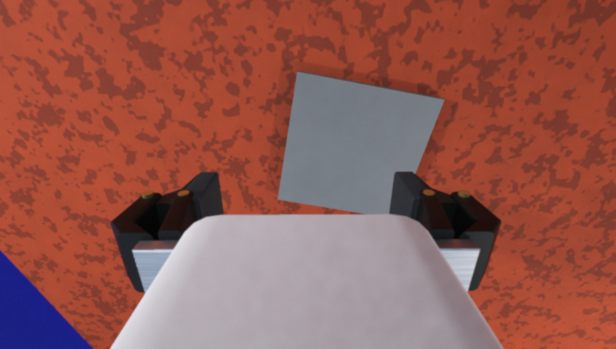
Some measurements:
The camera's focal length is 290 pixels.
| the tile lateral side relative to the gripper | right |
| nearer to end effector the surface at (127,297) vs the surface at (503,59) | the surface at (503,59) |
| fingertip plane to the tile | 0.070 m |
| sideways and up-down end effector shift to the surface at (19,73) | 0.201 m left, 0.052 m up |
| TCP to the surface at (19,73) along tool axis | 0.082 m |
